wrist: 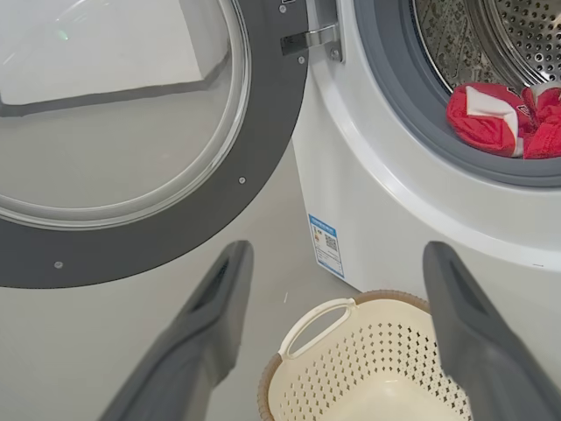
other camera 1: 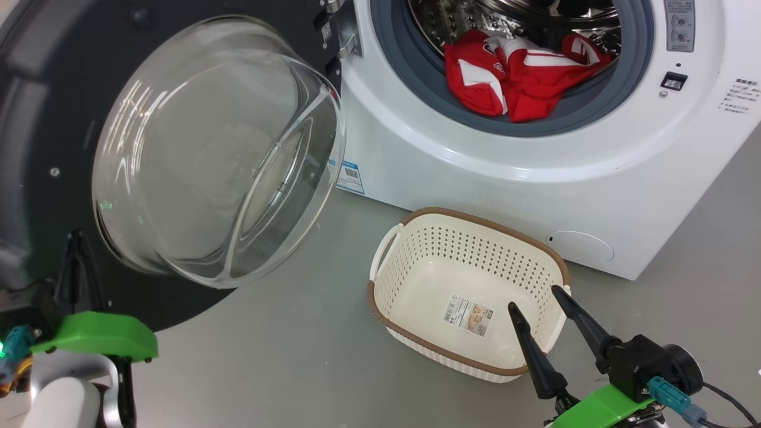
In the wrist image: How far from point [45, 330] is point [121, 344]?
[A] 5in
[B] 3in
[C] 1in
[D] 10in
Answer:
A
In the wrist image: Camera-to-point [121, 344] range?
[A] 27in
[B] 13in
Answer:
A
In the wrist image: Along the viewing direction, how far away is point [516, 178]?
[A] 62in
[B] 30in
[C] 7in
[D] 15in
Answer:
D
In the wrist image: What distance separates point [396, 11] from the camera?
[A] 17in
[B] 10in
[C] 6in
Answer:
A
